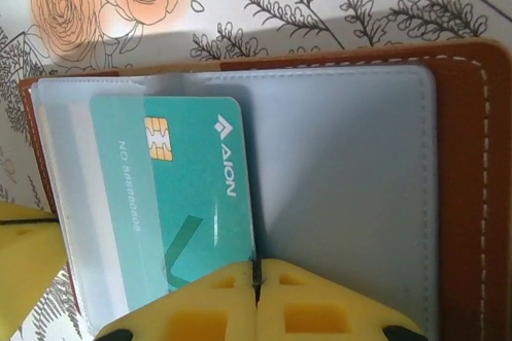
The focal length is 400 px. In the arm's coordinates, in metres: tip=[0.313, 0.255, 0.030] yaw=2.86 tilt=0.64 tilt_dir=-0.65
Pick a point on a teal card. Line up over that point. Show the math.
Teal card: pixel (188, 190)
Where the gripper would land: (291, 249)
Gap right in the image: about -0.019 m
Gap up in the image: about 0.019 m
Image right, in the arm's axes = (cos(yaw), sin(yaw)) = (cos(2.86), sin(2.86)) = (-0.961, 0.278)
Image up, in the arm's axes = (-sin(yaw), cos(yaw)) = (-0.278, -0.961)
Move = gap right * image right + gap up * image up = -0.019 * (-0.961, 0.278) + 0.019 * (-0.278, -0.961) = (0.013, -0.024) m
Goal = tip + move = (0.313, 0.255) + (0.013, -0.024) = (0.326, 0.231) m
Distance to move = sqrt(0.013^2 + (-0.024)^2) = 0.027 m
Lined up before the move (within 0.02 m)? 0.027 >= 0.02, so no
